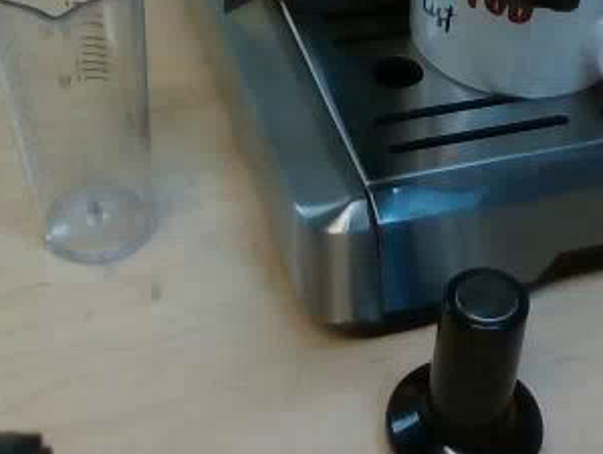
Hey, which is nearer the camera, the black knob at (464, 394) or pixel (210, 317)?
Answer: The black knob at (464, 394)
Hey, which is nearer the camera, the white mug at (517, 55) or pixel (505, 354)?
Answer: Pixel (505, 354)
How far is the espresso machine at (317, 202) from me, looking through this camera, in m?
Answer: 0.386 m
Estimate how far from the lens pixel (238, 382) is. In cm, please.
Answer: 40.1 cm
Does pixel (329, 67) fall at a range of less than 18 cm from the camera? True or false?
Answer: False
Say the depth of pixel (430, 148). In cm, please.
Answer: 40.0 cm
